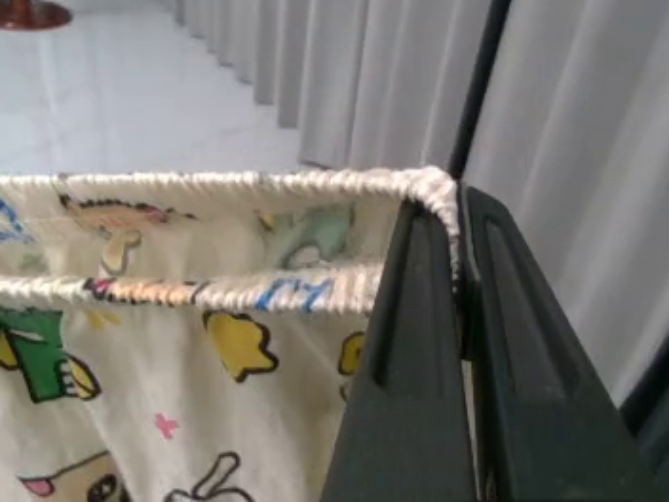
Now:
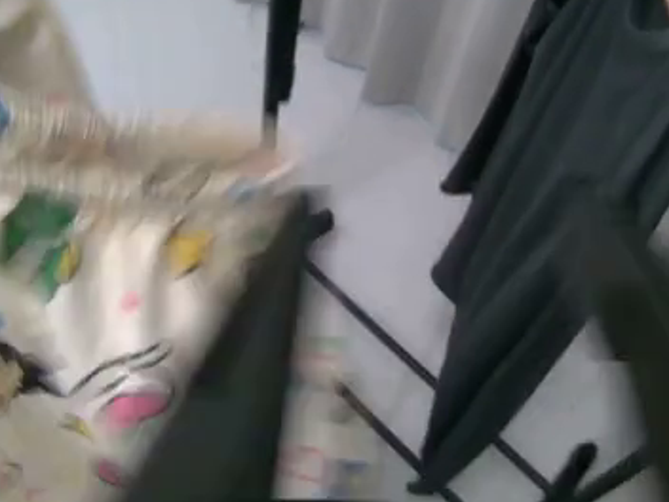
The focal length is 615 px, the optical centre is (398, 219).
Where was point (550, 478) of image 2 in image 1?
out of view
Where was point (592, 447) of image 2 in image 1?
out of view
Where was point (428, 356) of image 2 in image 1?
out of view
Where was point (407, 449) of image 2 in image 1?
out of view
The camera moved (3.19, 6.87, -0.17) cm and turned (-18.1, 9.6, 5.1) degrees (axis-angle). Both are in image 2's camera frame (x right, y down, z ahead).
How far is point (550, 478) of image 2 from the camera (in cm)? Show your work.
Same point in image 1: out of view, so can't triangulate
Estimated depth ≈ 112.4 cm
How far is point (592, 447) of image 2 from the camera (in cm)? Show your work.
Same point in image 1: out of view, so can't triangulate
Estimated depth ≈ 115.9 cm
